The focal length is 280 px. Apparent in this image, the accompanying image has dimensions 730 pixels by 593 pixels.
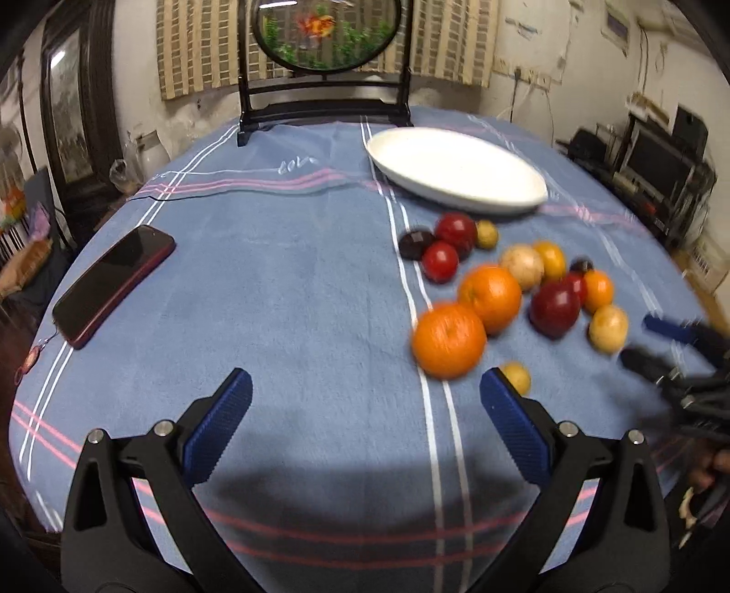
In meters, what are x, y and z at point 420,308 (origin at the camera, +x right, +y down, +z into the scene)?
(0.039, 0.013, 0.195)

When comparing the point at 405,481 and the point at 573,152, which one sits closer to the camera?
the point at 405,481

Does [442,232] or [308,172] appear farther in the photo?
[308,172]

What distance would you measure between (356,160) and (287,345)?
30.8cm

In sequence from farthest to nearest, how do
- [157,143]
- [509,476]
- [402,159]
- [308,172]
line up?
[157,143], [402,159], [308,172], [509,476]

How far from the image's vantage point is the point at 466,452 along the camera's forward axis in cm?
12.4

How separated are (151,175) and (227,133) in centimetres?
51.0

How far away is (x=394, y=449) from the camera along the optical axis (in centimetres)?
12.7

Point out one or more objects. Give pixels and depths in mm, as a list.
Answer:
- counter (283, 283): 208 mm

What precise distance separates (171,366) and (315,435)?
0.362 feet

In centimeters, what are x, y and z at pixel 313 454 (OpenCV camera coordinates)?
(-2.7, 8.5, 12.5)

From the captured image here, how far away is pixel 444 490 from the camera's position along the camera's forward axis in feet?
0.356

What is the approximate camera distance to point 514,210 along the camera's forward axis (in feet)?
0.891

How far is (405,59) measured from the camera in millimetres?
434

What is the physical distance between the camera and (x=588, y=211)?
32.7cm

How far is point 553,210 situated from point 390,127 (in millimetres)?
387

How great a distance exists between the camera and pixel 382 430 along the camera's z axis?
0.136m

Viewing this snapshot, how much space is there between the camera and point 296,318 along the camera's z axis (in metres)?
0.187
